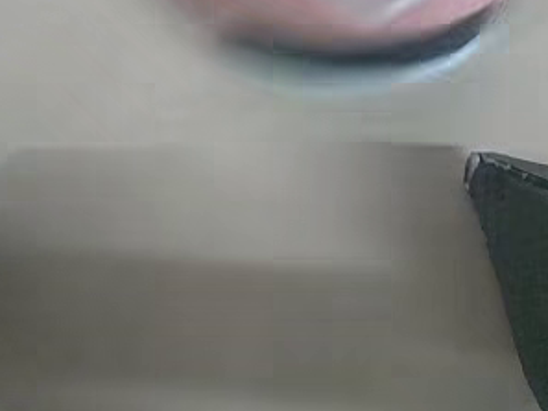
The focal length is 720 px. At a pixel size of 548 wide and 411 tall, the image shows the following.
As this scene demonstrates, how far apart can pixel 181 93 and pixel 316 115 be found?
0.069 ft

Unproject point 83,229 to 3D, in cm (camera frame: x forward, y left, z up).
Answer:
(10.2, 2.7, -0.3)

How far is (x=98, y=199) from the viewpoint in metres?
0.104

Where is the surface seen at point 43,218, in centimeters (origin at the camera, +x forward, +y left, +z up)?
(10.2, 3.4, -0.2)

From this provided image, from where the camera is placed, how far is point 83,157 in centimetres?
10.7

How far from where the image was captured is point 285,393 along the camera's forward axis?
96 millimetres

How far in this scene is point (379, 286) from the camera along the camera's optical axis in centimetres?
10.3

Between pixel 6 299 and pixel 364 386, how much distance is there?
0.160 feet

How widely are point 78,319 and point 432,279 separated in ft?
0.159

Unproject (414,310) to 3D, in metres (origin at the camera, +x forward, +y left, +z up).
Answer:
(0.103, -0.018, -0.014)

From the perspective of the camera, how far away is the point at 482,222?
0.107 metres

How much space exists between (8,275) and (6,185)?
0.014 meters

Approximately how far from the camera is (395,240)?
0.349 feet

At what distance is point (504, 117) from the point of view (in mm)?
114

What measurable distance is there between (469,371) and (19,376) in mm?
58

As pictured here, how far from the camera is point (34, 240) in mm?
101

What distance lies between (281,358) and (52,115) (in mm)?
50

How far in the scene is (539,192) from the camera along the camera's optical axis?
0.295 feet
